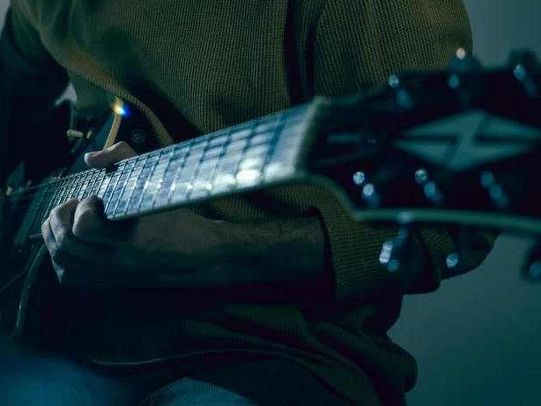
distance from the fretboard seen at (185, 171) to the electric guitar seen at (374, 159): 0.179 m
range to the fretboard: 0.505 m
depth of the electric guitar: 0.405 m
camera range to the point at (339, 21): 0.632 m
the point at (93, 251) distance from viewpoint: 0.572 m
true distance the point at (339, 21) to the point at (437, 108): 0.282 m
